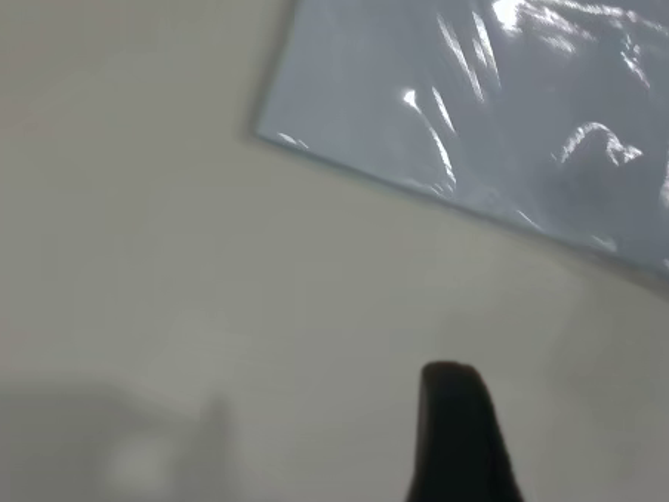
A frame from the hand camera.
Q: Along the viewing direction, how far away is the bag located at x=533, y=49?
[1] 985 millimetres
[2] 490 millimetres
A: [2] 490 millimetres
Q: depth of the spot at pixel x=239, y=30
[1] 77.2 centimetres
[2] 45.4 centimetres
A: [2] 45.4 centimetres
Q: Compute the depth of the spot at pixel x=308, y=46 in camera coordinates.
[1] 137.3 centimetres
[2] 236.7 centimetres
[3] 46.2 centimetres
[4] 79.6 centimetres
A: [3] 46.2 centimetres
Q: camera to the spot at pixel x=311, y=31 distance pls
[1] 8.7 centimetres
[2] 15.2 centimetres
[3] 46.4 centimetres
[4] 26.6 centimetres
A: [3] 46.4 centimetres
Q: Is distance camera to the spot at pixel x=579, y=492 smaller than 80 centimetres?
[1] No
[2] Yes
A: [2] Yes
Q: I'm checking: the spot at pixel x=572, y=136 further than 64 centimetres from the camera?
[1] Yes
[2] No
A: [2] No
